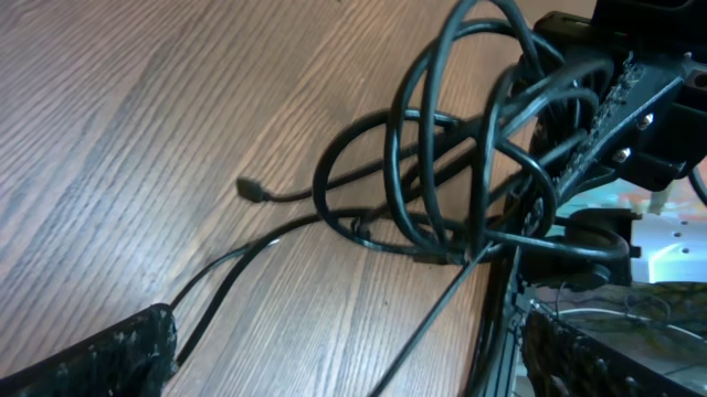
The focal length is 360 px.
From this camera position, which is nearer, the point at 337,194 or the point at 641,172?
the point at 641,172

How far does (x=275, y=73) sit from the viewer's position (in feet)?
1.302

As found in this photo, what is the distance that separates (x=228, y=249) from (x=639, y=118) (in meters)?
0.306

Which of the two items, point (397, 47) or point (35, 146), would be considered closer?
point (35, 146)

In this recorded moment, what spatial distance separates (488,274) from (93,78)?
0.506 metres

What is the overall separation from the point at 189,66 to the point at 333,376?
1.096 feet

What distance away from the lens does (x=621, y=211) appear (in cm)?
39.6

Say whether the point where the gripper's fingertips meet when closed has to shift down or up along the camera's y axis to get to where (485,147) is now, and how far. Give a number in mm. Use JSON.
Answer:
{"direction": "up", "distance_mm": 50}

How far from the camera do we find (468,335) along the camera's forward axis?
0.462 m

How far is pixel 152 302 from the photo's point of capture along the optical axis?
0.285 metres

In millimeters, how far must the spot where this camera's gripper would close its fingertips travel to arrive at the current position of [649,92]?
161

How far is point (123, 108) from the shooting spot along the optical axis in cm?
30.6

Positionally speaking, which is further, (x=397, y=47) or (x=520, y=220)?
(x=397, y=47)

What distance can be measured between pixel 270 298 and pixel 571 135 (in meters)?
0.280

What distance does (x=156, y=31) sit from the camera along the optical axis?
0.337 metres

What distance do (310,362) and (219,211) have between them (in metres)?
0.168

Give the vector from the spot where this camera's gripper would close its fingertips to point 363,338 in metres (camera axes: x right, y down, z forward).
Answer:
(0.011, 0.114, 0.285)

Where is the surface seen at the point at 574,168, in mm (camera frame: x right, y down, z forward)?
(95, -13, 153)

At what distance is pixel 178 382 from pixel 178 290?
2.80 inches

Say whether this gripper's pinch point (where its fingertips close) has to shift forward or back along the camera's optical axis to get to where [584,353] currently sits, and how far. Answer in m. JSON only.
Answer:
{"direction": "back", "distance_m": 0.024}

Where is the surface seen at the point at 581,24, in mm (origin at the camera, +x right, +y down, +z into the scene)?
(119, -92, 186)

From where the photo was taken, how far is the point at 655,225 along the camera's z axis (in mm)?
369

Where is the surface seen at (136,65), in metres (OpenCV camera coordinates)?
(-0.196, -0.120, 0.321)

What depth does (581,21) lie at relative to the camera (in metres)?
0.190

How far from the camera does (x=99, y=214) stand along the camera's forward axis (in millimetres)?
280

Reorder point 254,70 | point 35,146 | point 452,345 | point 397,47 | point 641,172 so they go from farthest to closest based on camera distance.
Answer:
1. point 397,47
2. point 452,345
3. point 254,70
4. point 35,146
5. point 641,172

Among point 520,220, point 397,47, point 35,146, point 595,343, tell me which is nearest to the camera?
point 595,343
